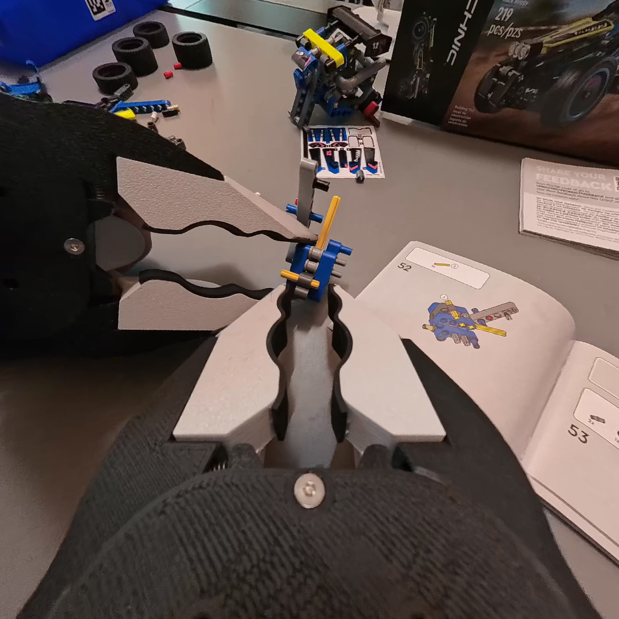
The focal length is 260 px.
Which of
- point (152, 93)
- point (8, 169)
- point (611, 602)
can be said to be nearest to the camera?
point (8, 169)

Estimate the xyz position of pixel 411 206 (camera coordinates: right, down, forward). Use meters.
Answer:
(0.090, -0.091, 0.229)

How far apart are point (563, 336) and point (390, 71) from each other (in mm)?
284

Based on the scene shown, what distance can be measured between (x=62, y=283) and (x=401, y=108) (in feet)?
1.10

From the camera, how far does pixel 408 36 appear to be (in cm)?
23.3

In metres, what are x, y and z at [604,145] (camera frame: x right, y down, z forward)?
(0.277, -0.154, 0.243)

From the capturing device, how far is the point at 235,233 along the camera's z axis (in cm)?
13.7

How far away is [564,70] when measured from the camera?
214 mm

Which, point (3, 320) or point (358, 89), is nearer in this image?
point (3, 320)

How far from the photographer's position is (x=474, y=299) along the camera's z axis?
169 mm

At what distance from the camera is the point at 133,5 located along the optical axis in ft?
1.27

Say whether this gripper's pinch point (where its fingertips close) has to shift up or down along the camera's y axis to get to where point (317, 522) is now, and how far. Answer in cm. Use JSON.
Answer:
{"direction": "down", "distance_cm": 5.2}

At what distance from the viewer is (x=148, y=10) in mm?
407

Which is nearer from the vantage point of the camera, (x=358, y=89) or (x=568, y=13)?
(x=568, y=13)

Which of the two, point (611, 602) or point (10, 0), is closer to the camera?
point (611, 602)

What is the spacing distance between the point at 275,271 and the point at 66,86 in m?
0.37

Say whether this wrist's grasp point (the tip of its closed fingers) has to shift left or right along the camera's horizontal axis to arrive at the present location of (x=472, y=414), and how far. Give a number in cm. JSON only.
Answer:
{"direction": "right", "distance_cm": 4.3}

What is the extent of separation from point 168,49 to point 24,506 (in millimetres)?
509

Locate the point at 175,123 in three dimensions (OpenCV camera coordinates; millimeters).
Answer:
(-144, -200, 280)

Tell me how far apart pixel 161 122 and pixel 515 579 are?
0.39 meters

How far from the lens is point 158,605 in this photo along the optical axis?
3.7cm

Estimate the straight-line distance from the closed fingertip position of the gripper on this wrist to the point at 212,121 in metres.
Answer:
0.25

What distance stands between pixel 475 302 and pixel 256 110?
304 millimetres

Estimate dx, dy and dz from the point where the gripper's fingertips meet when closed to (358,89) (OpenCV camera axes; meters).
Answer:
(0.052, -0.220, 0.124)

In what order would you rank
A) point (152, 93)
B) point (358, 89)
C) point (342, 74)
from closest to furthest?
point (342, 74), point (358, 89), point (152, 93)

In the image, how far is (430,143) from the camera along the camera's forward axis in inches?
10.67

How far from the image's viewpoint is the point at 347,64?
24.9 centimetres
